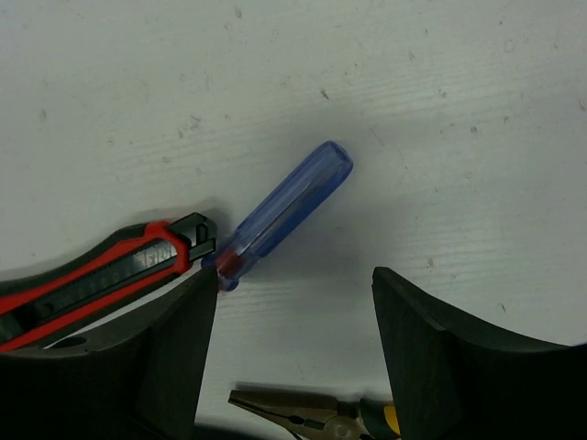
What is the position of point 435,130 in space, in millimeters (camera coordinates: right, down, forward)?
(60, -40, 156)

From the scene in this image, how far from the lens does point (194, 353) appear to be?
11.7cm

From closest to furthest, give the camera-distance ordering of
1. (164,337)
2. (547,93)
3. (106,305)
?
(164,337), (547,93), (106,305)

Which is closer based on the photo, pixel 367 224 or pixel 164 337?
pixel 164 337

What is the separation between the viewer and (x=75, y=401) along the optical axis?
5.6 centimetres

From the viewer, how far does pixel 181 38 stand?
0.157 m

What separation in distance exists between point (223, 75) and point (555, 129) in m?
0.145

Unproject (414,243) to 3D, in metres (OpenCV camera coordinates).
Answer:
(0.054, 0.010, 0.167)

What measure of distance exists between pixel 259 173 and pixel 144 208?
5.9 centimetres

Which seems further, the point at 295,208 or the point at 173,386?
the point at 295,208

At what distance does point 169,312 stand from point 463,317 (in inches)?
3.06

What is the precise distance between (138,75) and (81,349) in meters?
0.133

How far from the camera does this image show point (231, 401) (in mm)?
188

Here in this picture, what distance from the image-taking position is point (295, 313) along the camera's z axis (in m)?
0.179

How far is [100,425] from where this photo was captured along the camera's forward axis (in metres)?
0.065

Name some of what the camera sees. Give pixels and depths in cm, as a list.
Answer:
- red-black handle (93, 280): 17.1 cm
- blue-handled screwdriver (285, 214): 15.6 cm

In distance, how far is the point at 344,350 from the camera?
181mm

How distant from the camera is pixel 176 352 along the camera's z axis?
0.100 metres
